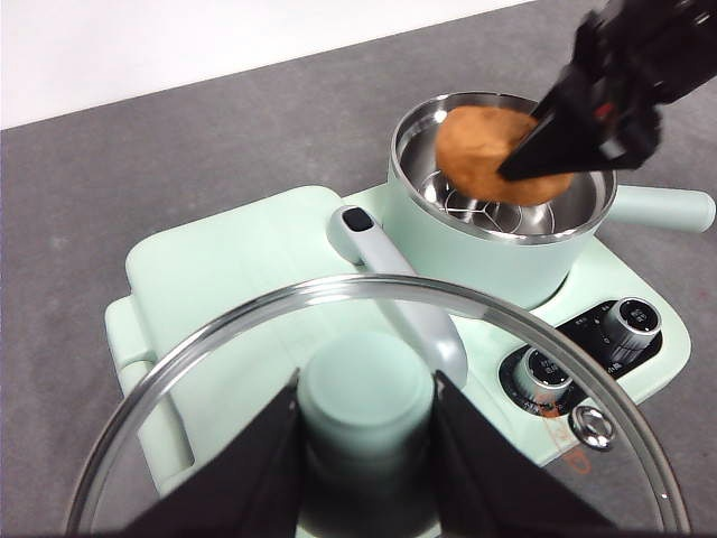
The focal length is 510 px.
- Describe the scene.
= A pale green cooking appliance with two control knobs sits on a dark grey surface, with a matching pot on its right side. A black gripper at the upper right holds an orange-brown, potato-like object over the pot. In the foreground, another gripper holds a clear lid with a metal rim.
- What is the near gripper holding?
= A clear lid, by its knob
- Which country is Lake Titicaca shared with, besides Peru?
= Bolivia
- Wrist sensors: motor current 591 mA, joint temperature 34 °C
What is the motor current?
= The motor current is 591 mA.
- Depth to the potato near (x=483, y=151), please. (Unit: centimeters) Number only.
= 34.5
